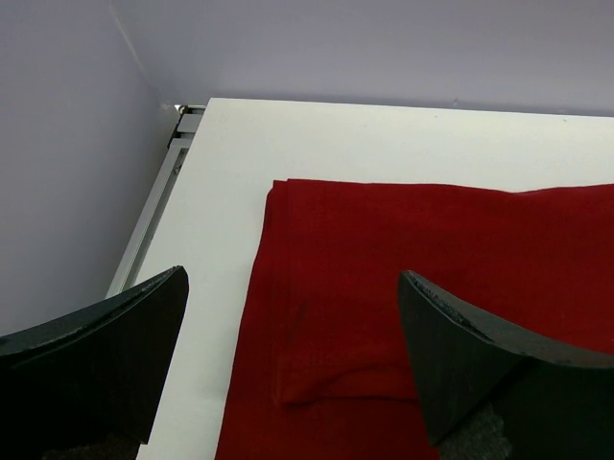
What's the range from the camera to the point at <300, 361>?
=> About 7.8 inches from the camera.
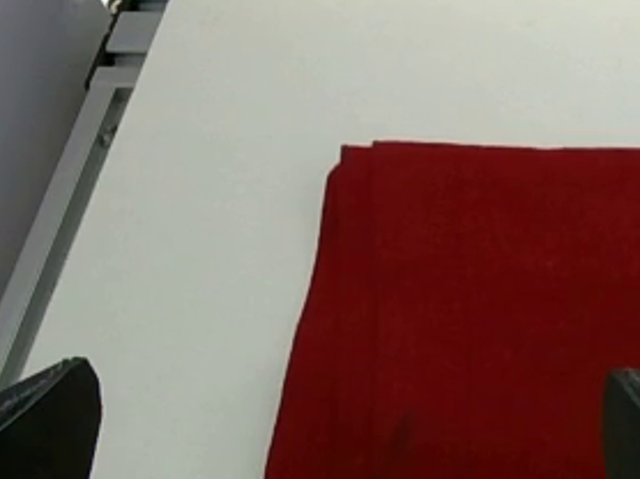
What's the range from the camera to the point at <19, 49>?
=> About 13.6 inches from the camera.
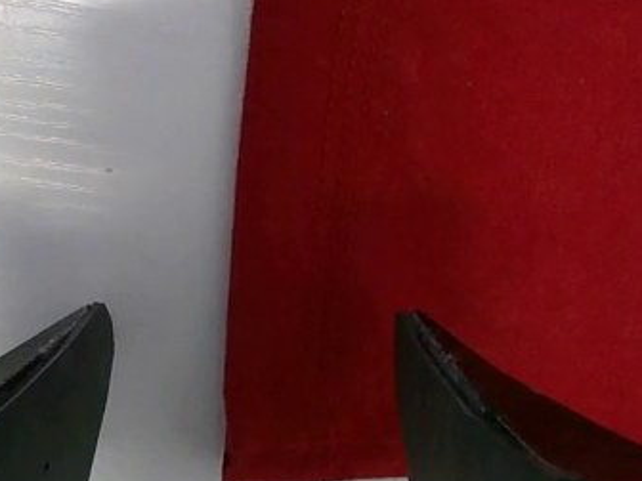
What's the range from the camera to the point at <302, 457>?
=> About 6.4 inches from the camera.
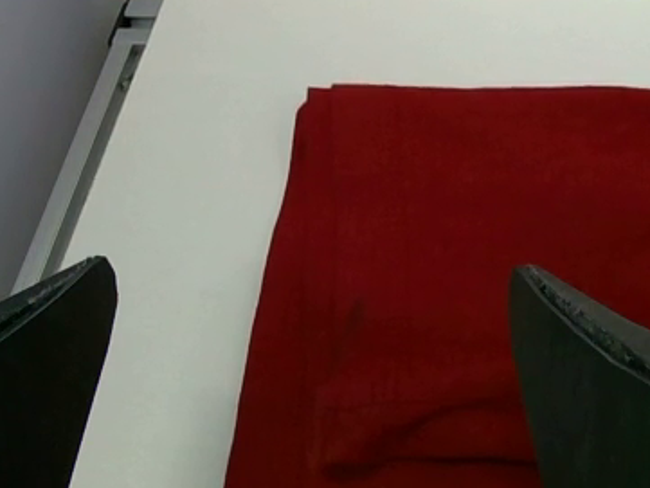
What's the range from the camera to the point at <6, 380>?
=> About 4.1 inches from the camera.
